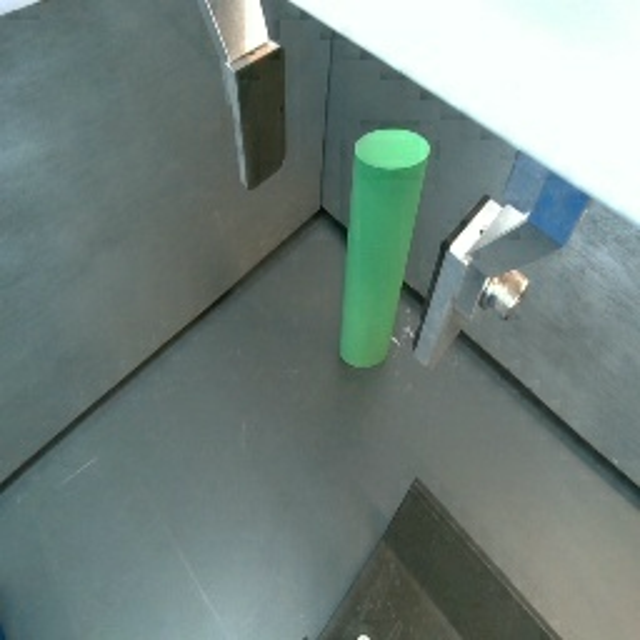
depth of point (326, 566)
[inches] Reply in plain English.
The z-distance from the camera to point (326, 566) is 10.3 in.
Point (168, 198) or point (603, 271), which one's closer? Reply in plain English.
Comparing point (603, 271) with point (168, 198), the nearer to the camera is point (603, 271).
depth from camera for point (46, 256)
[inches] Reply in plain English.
The camera sees point (46, 256) at a depth of 11.3 in.
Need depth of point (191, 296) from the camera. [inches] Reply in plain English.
Judging by eye, point (191, 296) is 13.5 in from the camera.
